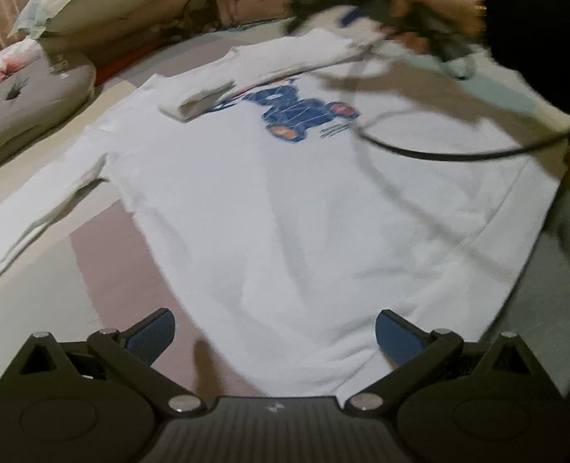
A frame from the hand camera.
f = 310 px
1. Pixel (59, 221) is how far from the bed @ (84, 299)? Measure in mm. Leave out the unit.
115
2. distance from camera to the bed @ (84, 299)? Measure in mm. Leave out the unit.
190
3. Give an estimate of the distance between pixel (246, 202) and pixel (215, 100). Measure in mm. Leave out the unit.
183
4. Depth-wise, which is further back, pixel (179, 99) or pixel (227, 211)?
pixel (179, 99)
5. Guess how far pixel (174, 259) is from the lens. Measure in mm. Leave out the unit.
199
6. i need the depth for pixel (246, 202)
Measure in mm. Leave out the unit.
228
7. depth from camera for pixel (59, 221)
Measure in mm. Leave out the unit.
251
